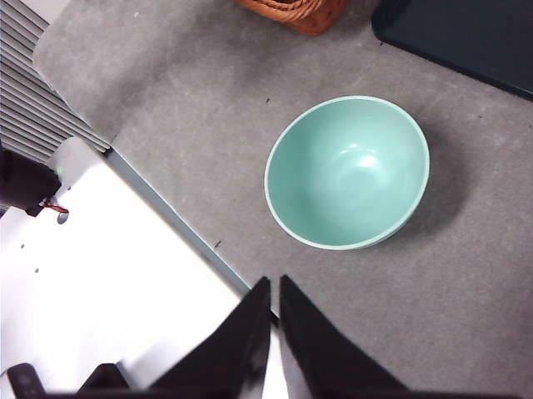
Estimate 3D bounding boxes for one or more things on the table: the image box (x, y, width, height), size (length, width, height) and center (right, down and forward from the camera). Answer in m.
- mint green bowl: [265, 96, 165, 154], [0.120, 0.115, 0.049], [0.065, -0.017, 0.298] m

